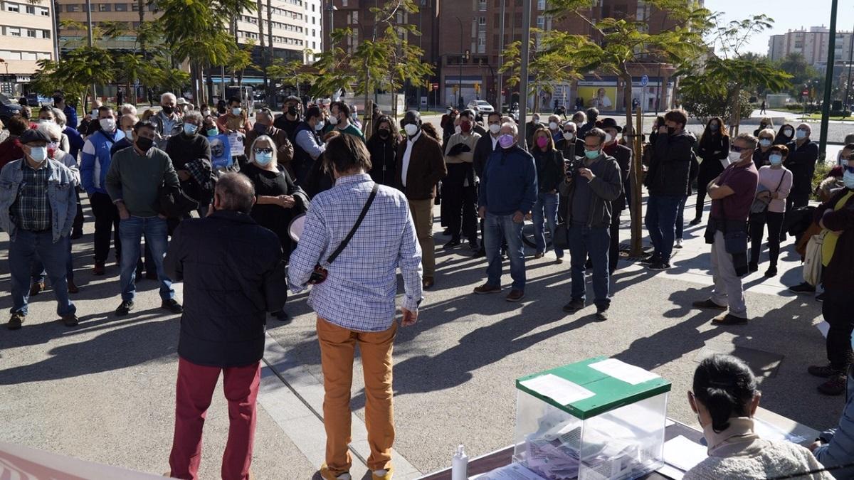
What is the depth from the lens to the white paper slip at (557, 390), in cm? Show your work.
Edges: (519, 383), (595, 394)
Actual span across the line of sight ≈ 32.2 cm
Span in the image = √((595 - 519)² + (394 - 383)²) = 77 px
Focal length ≈ 750 px
Distance = focal length · actual span / span in the image = 750 · 32.2 / 77 = 313.6 cm
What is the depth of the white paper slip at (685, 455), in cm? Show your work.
Edges: (664, 442), (702, 460)
Actual span across the line of sight ≈ 19.1 cm
Span in the image = √((702 - 664)² + (460 - 442)²) = 42 px
Distance = focal length · actual span / span in the image = 750 · 19.1 / 42 = 341.1 cm
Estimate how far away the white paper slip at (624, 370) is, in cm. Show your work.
Edges: (588, 364), (659, 377)
Actual span across the line of sight ≈ 32.6 cm
Span in the image = √((659 - 588)² + (377 - 364)²) = 72 px
Distance = focal length · actual span / span in the image = 750 · 32.6 / 72 = 339.6 cm
